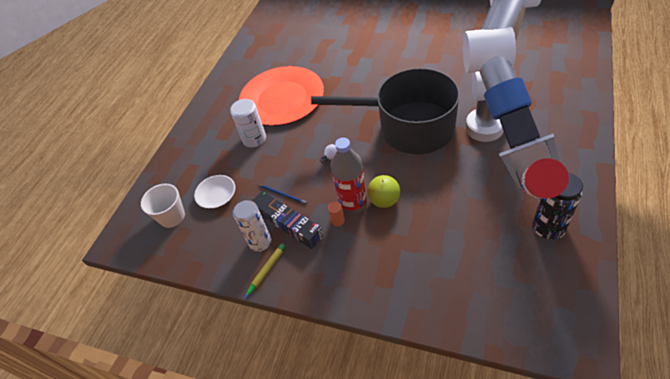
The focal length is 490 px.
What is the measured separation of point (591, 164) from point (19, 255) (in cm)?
252.1

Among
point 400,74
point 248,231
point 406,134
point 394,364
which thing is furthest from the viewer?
point 394,364

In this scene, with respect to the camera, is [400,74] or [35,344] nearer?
[35,344]

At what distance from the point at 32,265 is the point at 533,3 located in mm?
2435

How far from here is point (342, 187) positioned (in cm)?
107.8

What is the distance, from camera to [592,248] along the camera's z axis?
1.019 m

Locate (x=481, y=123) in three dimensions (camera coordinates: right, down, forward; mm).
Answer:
(364, -163, 1218)

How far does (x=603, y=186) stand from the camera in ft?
3.636

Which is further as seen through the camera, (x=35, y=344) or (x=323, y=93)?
(x=323, y=93)

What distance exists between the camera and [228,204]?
122.1 centimetres

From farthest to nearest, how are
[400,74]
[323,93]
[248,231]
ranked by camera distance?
[323,93]
[400,74]
[248,231]

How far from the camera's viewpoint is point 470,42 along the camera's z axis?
33.23 inches

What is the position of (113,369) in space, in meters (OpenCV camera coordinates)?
(-0.252, 0.204, 0.556)

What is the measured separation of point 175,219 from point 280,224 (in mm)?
264

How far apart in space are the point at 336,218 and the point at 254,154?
0.339 meters

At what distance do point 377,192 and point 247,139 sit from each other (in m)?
0.409

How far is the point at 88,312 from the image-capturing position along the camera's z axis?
215.6cm

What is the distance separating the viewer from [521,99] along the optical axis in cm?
82.6

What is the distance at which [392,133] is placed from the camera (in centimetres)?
121.9

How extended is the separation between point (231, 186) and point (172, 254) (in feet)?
0.718

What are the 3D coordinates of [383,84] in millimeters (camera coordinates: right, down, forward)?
(124, -267, 1251)

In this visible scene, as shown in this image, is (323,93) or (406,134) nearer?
(406,134)

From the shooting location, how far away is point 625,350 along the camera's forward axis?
1.764 meters
